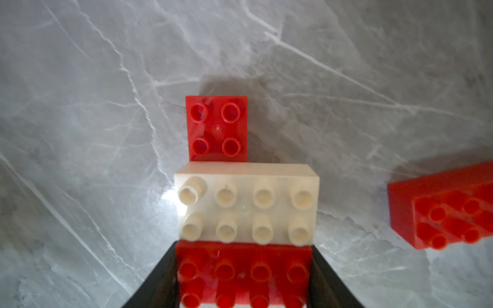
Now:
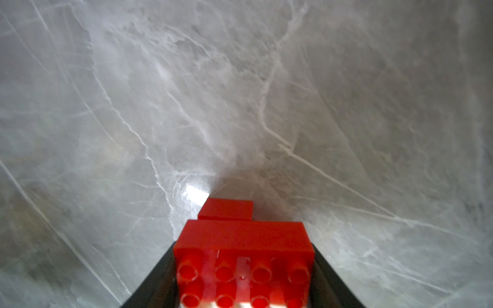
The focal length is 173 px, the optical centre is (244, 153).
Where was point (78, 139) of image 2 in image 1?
[43, 57]
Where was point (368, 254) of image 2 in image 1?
[373, 155]
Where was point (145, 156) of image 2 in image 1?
[121, 67]
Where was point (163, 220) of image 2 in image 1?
[145, 146]
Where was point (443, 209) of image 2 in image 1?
[444, 86]
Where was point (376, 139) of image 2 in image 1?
[366, 12]
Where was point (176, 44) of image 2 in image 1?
out of view
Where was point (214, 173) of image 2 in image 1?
[198, 78]
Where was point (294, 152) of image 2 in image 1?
[282, 39]
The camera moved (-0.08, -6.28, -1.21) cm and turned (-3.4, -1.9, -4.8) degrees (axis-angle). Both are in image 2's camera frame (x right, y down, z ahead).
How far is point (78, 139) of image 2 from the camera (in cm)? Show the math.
Match in image 1: (43, 57)
Lens distortion: small, but non-square pixels can throw off triangulation
Depth by eye ≈ 11.8 cm
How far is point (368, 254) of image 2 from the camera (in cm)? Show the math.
Match in image 1: (373, 155)
Lens distortion: small, but non-square pixels can throw off triangulation
Depth by eye ≈ 11.8 cm
